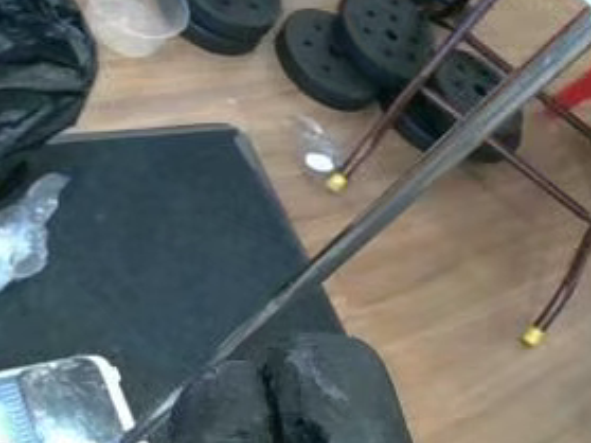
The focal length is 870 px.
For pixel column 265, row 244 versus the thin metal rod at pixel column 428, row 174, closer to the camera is the thin metal rod at pixel column 428, row 174.
